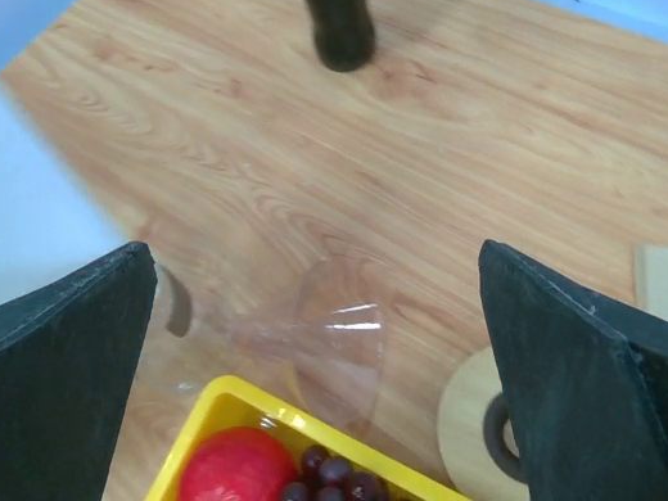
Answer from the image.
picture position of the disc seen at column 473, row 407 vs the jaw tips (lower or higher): lower
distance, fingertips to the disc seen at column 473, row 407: 27.8cm
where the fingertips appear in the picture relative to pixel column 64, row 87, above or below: below
